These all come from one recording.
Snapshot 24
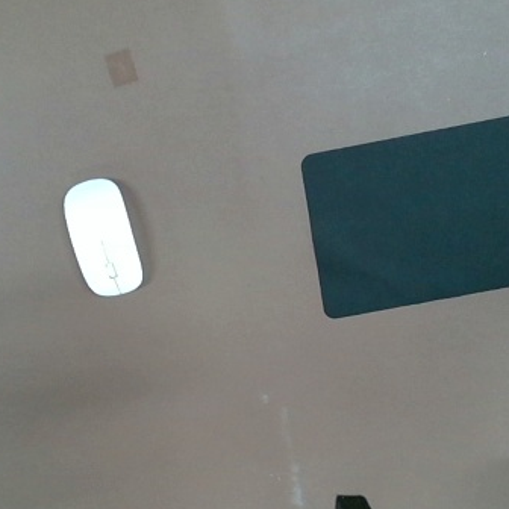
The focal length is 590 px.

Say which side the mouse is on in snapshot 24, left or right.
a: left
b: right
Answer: a
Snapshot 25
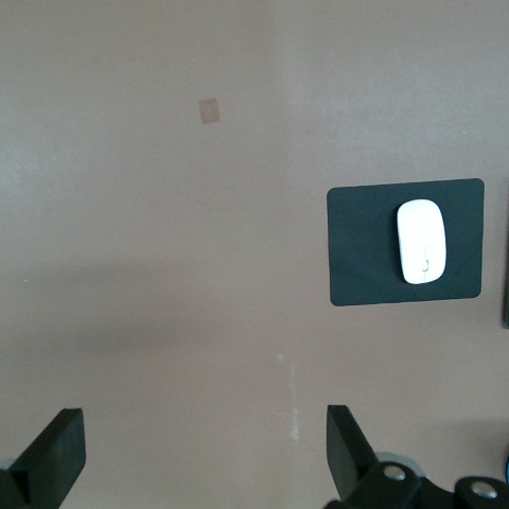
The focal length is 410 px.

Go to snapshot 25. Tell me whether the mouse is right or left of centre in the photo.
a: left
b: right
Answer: b
